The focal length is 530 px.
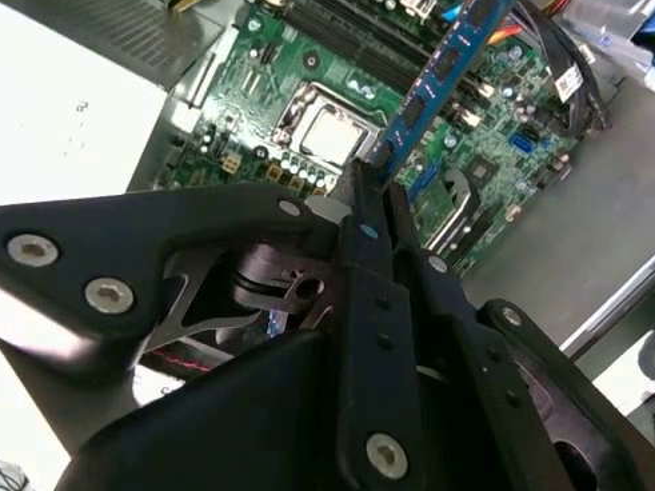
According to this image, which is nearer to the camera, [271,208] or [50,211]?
[50,211]

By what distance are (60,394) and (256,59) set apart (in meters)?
0.31

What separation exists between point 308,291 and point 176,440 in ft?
0.19

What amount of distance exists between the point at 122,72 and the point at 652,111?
0.31 meters

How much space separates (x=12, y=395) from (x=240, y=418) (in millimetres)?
31

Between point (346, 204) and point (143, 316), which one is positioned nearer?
point (143, 316)

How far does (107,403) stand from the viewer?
0.07 metres

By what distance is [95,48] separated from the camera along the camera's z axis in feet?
0.70

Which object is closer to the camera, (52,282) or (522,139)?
(52,282)

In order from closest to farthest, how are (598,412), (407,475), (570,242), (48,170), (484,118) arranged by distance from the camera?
(407,475), (598,412), (48,170), (570,242), (484,118)

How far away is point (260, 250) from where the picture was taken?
110 mm

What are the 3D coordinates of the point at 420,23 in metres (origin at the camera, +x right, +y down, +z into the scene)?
(0.059, -0.140, 0.329)

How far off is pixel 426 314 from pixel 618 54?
0.21 metres

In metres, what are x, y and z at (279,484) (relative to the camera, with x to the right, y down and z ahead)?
(-0.006, 0.028, 0.063)

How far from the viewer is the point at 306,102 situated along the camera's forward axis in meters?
0.36

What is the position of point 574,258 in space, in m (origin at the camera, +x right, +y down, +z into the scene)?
(0.157, 0.008, 0.334)

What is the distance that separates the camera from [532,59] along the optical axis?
13.64 inches

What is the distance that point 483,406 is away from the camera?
81mm

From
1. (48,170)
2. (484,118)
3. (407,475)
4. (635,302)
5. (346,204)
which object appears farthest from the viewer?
(484,118)

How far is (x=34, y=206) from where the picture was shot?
7.9cm

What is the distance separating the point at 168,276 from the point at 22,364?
0.03 m

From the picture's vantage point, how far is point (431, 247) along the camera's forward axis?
0.34 meters

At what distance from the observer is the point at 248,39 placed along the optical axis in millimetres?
341
